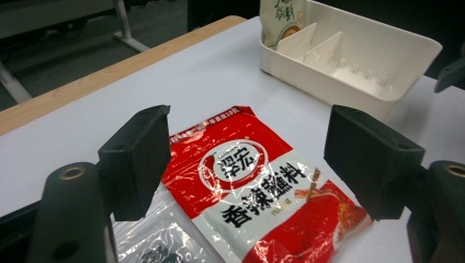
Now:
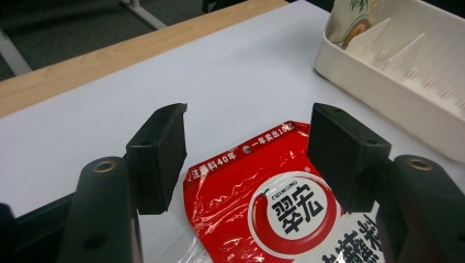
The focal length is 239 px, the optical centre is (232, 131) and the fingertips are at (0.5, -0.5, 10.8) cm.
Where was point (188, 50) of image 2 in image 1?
[161, 66]
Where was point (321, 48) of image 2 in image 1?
[261, 52]
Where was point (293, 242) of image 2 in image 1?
[231, 183]
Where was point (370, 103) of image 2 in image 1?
[303, 88]
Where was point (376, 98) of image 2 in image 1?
[305, 83]
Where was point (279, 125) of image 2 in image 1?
[227, 109]
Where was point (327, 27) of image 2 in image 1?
[262, 36]
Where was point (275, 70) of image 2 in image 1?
[230, 72]
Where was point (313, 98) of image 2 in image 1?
[259, 89]
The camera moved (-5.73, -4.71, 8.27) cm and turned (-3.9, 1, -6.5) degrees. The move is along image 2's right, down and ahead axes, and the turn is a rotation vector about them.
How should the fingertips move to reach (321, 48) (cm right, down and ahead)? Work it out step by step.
In image 1: (261, 52)
Lens distortion: small
Without the rotation = (261, 52) rotated by (3.9, -1, 6.5) degrees = (267, 37)
Shift in x = 267 - 321 = -54 px
Pixels from centre = 267 - 232 = 35 px
Depth = (focal length · move right - pixels from centre · move ahead) / shift = (239 · (-5.73) - 35 · 8.27) / (-54) = (-1369.47 - 289.45) / (-54) = -1658.92 / (-54) = 30.7 cm
Right of the camera ≈ 11.6 cm
Down from the camera ≈ -10.8 cm
From the fingertips = (right, down, depth) - fingertips = (11.6, -10.8, 30.7) - (0.5, -0.5, 10.8) = (11.1, -10.3, 19.9) cm
Between the fingers? no
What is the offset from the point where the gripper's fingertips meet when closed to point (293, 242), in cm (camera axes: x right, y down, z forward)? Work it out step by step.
In image 1: (231, 183)
Lens distortion: small
Without the rotation = (231, 183) rotated by (3.9, -1, 6.5) degrees = (222, 166)
Shift in y = 166 - 242 = -76 px
Pixels from centre = 166 - 131 = 35 px
Depth = (focal length · move down - pixels from centre · move ahead) / shift = (239 · (-4.71) - 35 · 8.27) / (-76) = (-1125.69 - 289.45) / (-76) = -1415.14 / (-76) = 18.6 cm
Right of the camera = (x - centre x) · depth / focal length = (293 - 232) · 18.6 / 239 = 4.7 cm
Down from the camera = (y - centre y) · depth / focal length = (242 - 131) · 18.6 / 239 = 8.6 cm
From the fingertips = (right, down, depth) - fingertips = (4.7, 8.6, 18.6) - (0.5, -0.5, 10.8) = (4.2, 9.1, 7.8) cm
Between the fingers? no
